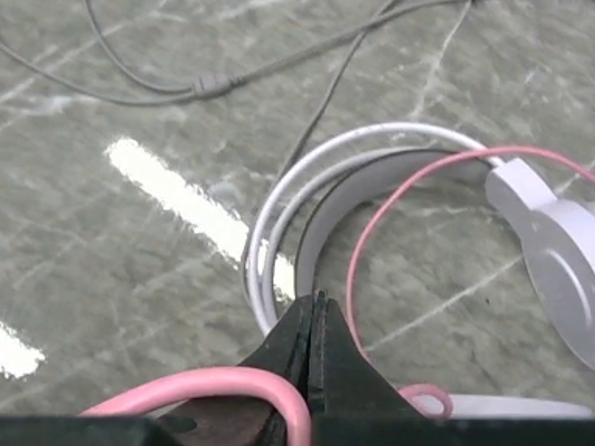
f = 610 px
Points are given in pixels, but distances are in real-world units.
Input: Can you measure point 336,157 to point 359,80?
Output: 6 cm
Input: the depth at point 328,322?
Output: 12 cm
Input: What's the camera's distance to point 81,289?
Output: 40 cm
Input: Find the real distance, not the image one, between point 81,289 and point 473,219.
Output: 26 cm
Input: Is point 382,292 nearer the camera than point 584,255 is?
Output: No
